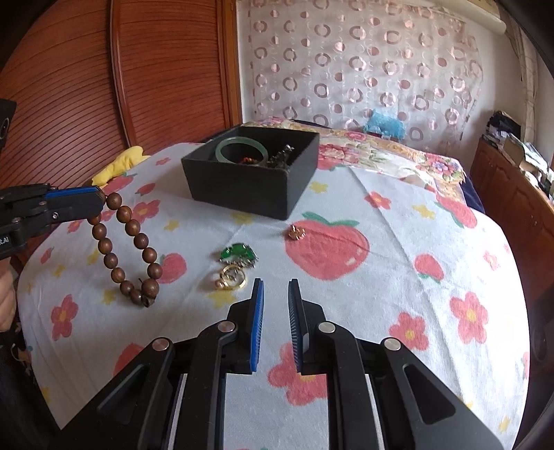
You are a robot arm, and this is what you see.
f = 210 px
Prompt: Is pixel x=159, y=79 less than 200 cm out from the lens?
Response: yep

Prompt: Along the viewing direction, how far away is pixel x=409, y=128?
Response: 149.5 cm

Prompt: Could you estimate how far pixel x=339, y=250 is from the camera?
Response: 18.5 cm

Prompt: From the camera, how far is pixel x=366, y=152?
Response: 102.8 cm

Prompt: Find the depth of pixel x=238, y=66.
Response: 173.0 cm

Prompt: how far between pixel x=206, y=108 and pixel x=159, y=79
Response: 38.5 cm

Prompt: What's the depth of pixel x=206, y=108 in this frame?
Response: 104.3 cm

Prompt: What is the depth value of pixel x=186, y=300?
Response: 15.1 cm

